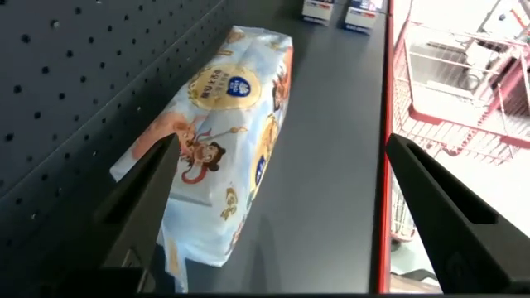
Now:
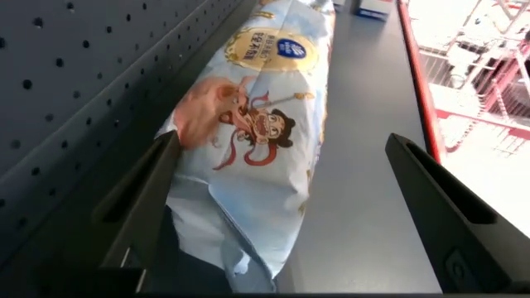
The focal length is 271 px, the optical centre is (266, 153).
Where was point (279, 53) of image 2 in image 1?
[228, 92]
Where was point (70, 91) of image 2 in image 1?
[71, 115]
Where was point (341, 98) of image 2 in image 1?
[312, 113]
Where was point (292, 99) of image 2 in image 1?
[228, 133]
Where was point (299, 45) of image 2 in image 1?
[246, 84]
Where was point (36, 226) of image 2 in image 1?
[44, 223]
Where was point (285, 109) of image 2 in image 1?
[220, 141]
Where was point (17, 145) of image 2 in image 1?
[30, 159]
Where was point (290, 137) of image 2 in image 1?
[218, 162]
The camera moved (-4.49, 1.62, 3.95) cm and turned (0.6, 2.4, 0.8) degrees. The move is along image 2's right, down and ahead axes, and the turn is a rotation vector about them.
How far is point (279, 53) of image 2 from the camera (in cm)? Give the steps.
In image 1: (228, 92)
Lens distortion: small
Corrected for the turn = (228, 92) rotated by (-0.6, -2.4, -0.8) degrees = (216, 95)
Shift in x = 216 − 279 = -63 px
Pixels from centre = 216 − 266 = -50 px
Depth = (focal length × move right − pixels from centre × move ahead) ÷ shift = (271 × (-4.49) − (-50) × 3.95) ÷ (-63) = (-1216.79 − (-197.5)) ÷ (-63) = -1019.29 ÷ (-63) = 16.2 cm
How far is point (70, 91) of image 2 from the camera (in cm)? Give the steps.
In image 1: (71, 115)
Lens distortion: small
Corrected for the turn = (71, 115) rotated by (-0.6, -2.4, -0.8) degrees = (53, 120)
Shift in y = 120 − 91 = 29 px
Pixels from centre = 120 − 153 = -33 px
Depth = (focal length × move down − pixels from centre × move ahead) ÷ shift = (271 × 1.62 − (-33) × 3.95) ÷ 29 = (439.02 − (-130.35)) ÷ 29 = 569.37 ÷ 29 = 19.6 cm
